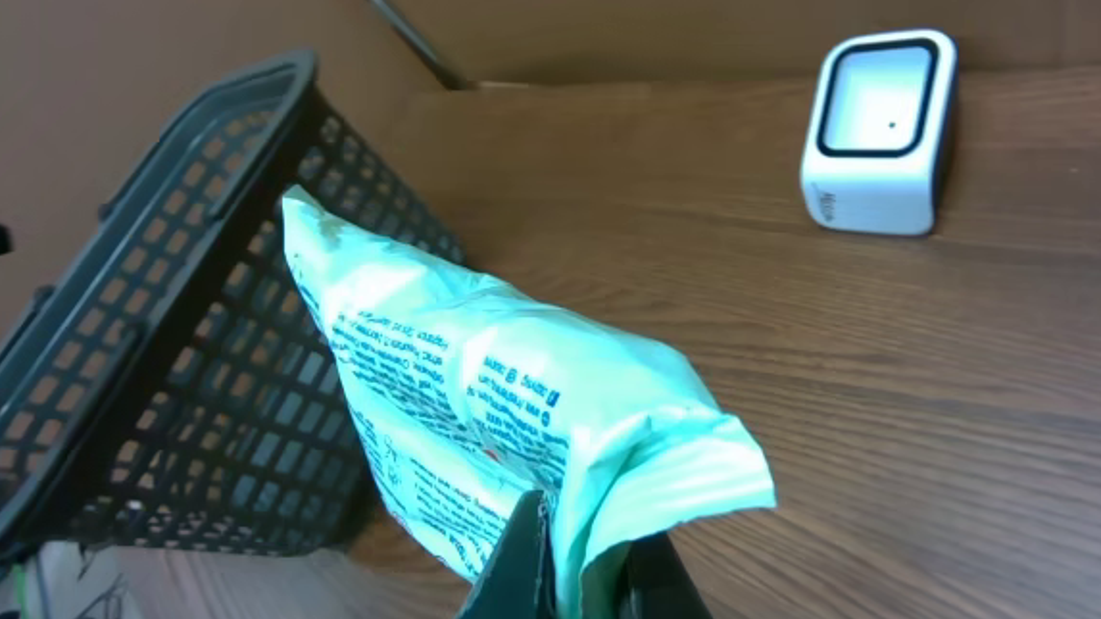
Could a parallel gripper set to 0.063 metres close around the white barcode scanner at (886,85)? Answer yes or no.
No

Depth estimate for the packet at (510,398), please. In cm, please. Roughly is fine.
9 centimetres

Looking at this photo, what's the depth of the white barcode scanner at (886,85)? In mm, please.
431 millimetres

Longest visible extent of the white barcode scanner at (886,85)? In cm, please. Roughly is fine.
14 centimetres

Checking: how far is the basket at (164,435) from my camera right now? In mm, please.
438 millimetres

